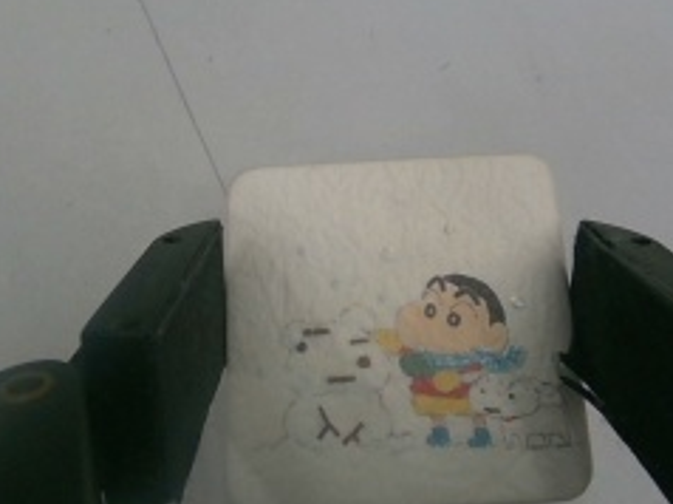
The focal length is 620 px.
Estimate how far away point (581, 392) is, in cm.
8.4
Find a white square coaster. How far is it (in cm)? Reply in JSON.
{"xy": [405, 409], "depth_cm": 8.3}
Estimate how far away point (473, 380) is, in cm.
8.4
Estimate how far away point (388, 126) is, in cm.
15.5
